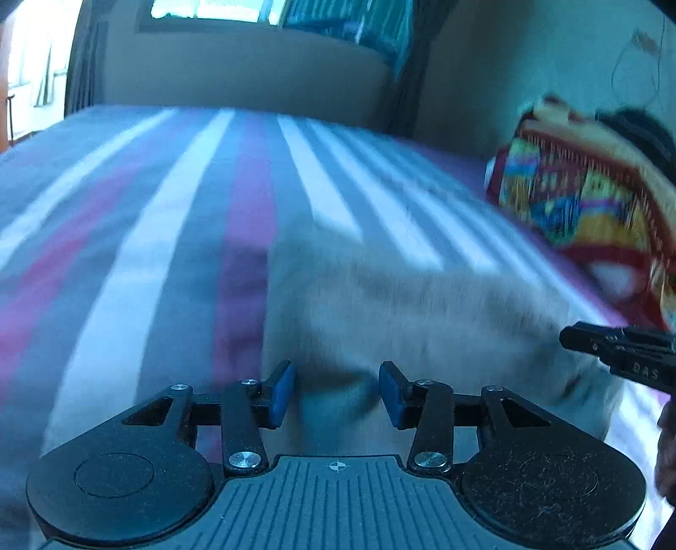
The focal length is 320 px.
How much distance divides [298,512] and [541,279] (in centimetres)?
52.7

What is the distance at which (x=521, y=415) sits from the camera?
0.08 m

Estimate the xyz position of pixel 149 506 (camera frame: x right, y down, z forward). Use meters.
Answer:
(-0.035, 0.039, 0.041)

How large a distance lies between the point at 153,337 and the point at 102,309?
0.159 feet

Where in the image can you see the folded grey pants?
[422,308]

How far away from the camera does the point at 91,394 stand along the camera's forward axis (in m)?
0.13

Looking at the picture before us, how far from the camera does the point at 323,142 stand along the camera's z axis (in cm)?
72.3

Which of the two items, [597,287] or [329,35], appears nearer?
[597,287]

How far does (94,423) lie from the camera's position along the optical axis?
0.388ft

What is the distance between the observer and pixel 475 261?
409 millimetres

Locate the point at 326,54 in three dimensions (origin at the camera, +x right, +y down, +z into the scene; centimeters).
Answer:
(-7.3, -139.4, 146.7)

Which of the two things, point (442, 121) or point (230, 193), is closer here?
point (230, 193)

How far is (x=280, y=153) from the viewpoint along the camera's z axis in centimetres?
56.2

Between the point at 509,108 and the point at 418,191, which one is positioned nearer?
the point at 418,191

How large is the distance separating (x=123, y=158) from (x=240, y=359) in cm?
44.9

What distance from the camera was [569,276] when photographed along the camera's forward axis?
1.728 ft

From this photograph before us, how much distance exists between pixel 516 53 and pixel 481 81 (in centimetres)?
33.4

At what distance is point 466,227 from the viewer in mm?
512
